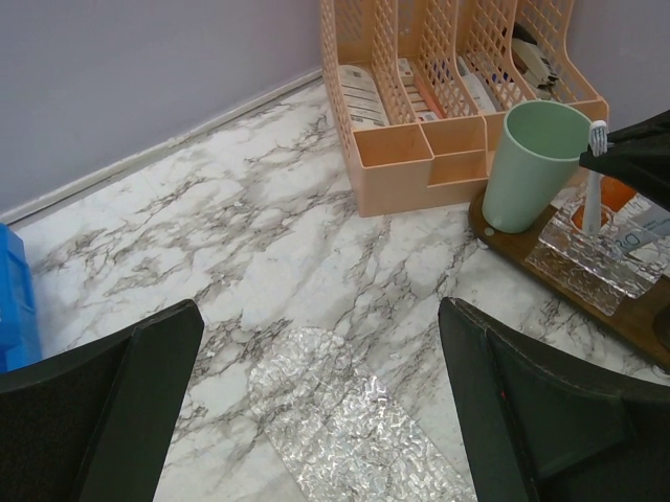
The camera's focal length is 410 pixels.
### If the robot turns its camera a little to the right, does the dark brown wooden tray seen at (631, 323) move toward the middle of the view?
yes

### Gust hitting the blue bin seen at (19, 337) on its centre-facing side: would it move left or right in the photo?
left

